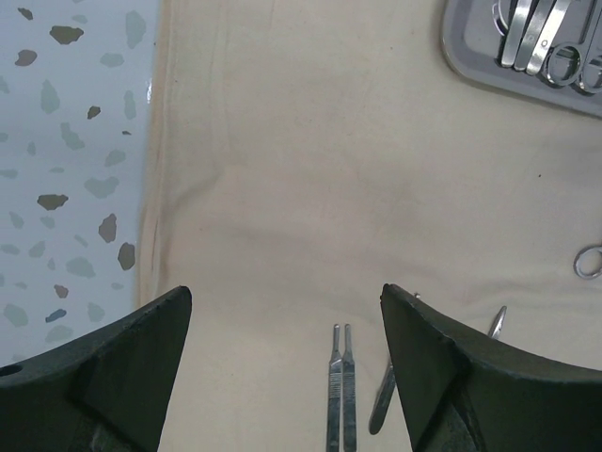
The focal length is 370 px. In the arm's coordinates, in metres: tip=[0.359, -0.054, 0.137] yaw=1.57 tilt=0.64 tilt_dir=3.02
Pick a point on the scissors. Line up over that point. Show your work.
Scissors: pixel (584, 51)
Where the gripper would land: (278, 227)
Offset right in the image ≈ 0.220 m
Offset up in the image ≈ 0.128 m
Image right, in the arm's axes = (cos(yaw), sin(yaw)) = (cos(1.57), sin(1.57)) = (0.001, 1.000)
Image up, in the arm's axes = (-sin(yaw), cos(yaw)) = (-1.000, 0.001)
Move = offset right · image right + offset up · image up = 0.220 · (0.001, 1.000) + 0.128 · (-1.000, 0.001) = (-0.128, 0.220) m
Goal = tip + move = (0.359, -0.054) + (-0.128, 0.220) = (0.231, 0.166) m
Length of the move = √((-0.128)² + 0.220²) = 0.255 m
Lined up to begin with (within 0.02 m)? 0.255 ≥ 0.02, so no
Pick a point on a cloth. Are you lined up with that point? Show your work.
Cloth: pixel (326, 164)
Where the gripper would land: (278, 227)
Offset right in the image ≈ 0.035 m
Offset up in the image ≈ 0.046 m
Image right, in the arm's axes = (cos(yaw), sin(yaw)) = (cos(1.57), sin(1.57)) = (0.001, 1.000)
Image up, in the arm's axes = (-sin(yaw), cos(yaw)) = (-1.000, 0.001)
Move = offset right · image right + offset up · image up = 0.035 · (0.001, 1.000) + 0.046 · (-1.000, 0.001) = (-0.046, 0.035) m
Goal = tip + move = (0.359, -0.054) + (-0.046, 0.035) = (0.313, -0.019) m
Length of the move = √((-0.046)² + 0.035²) = 0.058 m
Lined up (within 0.02 m)? 0.058 ≥ 0.02, so no
